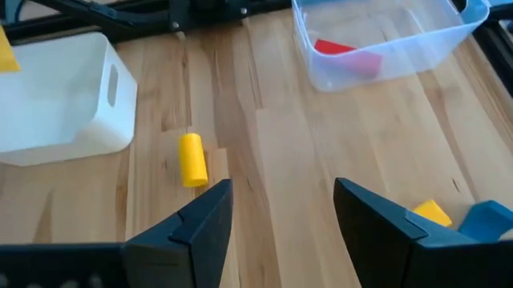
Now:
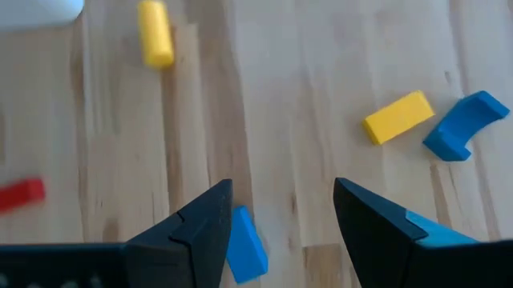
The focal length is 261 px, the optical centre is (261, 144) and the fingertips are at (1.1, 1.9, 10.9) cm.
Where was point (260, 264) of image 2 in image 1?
out of view
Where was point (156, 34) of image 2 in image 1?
[193, 162]
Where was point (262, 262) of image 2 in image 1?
out of view
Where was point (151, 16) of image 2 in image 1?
[189, 146]
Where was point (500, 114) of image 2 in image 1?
out of view
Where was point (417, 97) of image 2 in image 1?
[432, 207]
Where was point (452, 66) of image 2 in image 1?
[457, 174]
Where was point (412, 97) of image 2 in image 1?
[427, 206]
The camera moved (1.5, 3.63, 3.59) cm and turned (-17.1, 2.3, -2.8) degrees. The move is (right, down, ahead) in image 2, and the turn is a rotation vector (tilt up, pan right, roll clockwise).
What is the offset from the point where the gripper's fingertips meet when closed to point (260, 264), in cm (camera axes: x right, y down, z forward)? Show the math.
Match in image 1: out of view, so can't triangulate
Estimated depth: about 23.2 cm
Right of the camera = (x - centre x) * depth / focal length = (260 - 261) * 23.2 / 261 = -0.1 cm
Down from the camera = (y - centre y) * depth / focal length = (264 - 144) * 23.2 / 261 = 10.7 cm
From the fingertips = (right, down, depth) - fingertips = (-0.1, 10.7, 23.2) - (1.1, 1.9, 10.9) = (-1.2, 8.8, 12.3) cm
Between the fingers? no
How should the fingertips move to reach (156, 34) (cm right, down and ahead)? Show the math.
Match in image 1: (193, 162)
Lens distortion: small
Without the rotation = (193, 162) rotated by (17.1, -2.3, 2.8) degrees = (181, 79)
Parallax in y = 79 - 34 = 45 px
Pixels from centre = 79 - 144 = -65 px
Depth = (focal length * move down - pixels from centre * move ahead) / parallax = (261 * 3.63 - (-65) * 3.59) / 45 = (947.43 - (-233.35)) / 45 = 1180.78 / 45 = 26.2 cm
Right of the camera: about -10.7 cm
Down from the camera: about -11.2 cm
From the fingertips = (right, down, depth) - fingertips = (-10.7, -11.2, 26.2) - (1.1, 1.9, 10.9) = (-11.8, -13.1, 15.3) cm
Between the fingers? no
